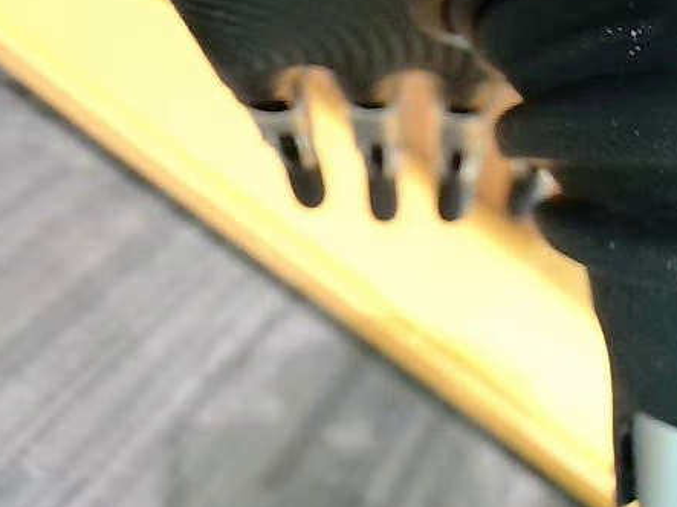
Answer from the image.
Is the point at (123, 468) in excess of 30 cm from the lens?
Yes.
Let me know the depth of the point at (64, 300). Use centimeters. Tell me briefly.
56.7 cm, roughly.
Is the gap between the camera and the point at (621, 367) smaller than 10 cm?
Yes.
